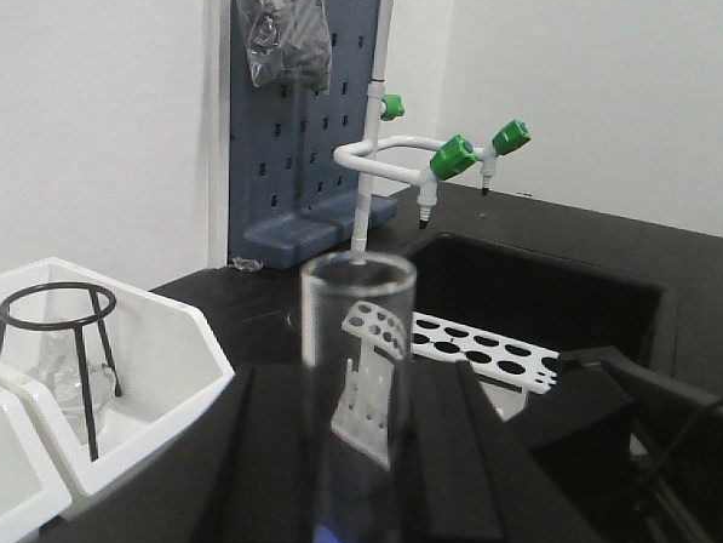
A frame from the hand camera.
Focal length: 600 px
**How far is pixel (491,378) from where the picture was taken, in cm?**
51.1 cm

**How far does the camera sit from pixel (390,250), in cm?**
104.2 cm

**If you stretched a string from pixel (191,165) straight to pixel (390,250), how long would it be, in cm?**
38.2 cm

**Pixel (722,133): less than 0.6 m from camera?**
no

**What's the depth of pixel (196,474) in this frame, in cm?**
7.9 cm

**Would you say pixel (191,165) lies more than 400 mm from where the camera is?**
yes

